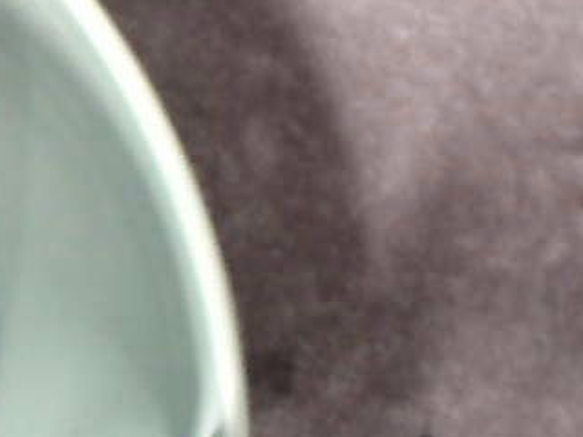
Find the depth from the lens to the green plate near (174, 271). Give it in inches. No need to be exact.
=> around 5 in
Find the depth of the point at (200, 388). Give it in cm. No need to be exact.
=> around 12 cm
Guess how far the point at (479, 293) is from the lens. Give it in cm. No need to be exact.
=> around 12 cm
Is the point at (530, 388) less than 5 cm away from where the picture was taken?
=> no
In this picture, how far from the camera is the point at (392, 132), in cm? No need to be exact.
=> around 13 cm
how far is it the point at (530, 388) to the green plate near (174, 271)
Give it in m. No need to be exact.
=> around 0.06 m
